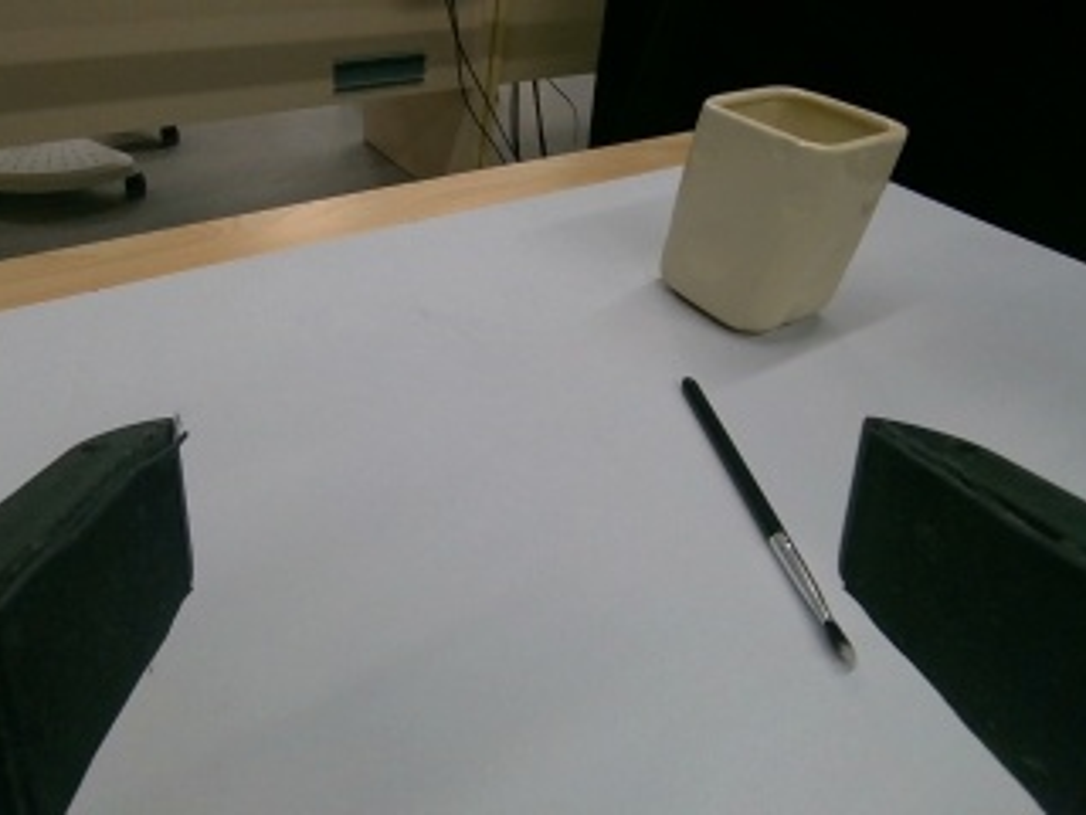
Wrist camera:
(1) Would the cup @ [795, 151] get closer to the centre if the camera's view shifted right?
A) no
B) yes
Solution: B
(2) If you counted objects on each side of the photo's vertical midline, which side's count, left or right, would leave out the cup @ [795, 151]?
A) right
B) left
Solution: B
